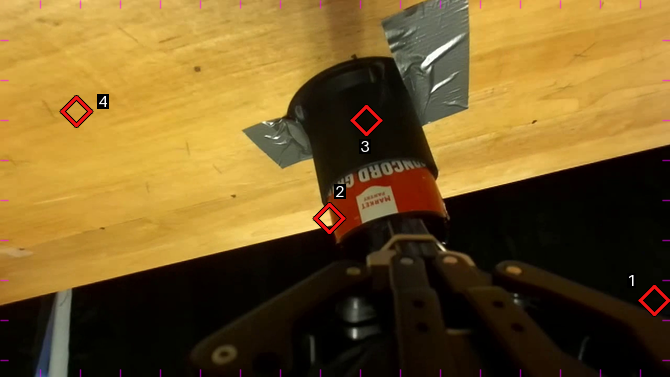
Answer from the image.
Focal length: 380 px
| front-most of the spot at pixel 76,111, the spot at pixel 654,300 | The spot at pixel 76,111. |
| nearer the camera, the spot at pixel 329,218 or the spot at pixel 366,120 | The spot at pixel 366,120. |
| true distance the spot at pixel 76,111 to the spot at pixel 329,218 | 11.5 in. |
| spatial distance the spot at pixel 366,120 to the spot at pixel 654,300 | 28.5 in. |
